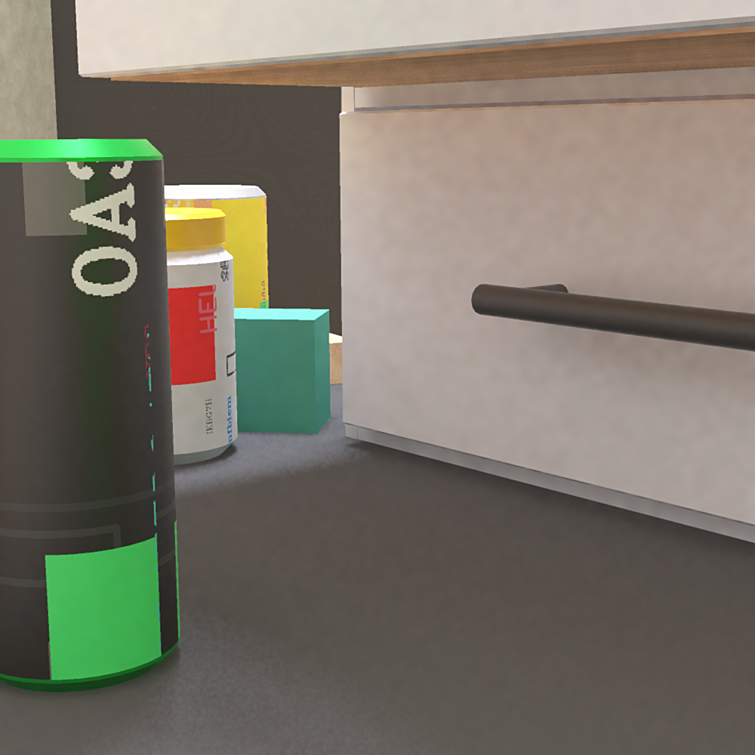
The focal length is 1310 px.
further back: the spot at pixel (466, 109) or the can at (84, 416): The spot at pixel (466, 109).
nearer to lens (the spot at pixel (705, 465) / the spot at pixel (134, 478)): The spot at pixel (134, 478).
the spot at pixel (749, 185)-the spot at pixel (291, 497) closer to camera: The spot at pixel (749, 185).
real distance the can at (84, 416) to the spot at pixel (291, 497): 0.196 m.
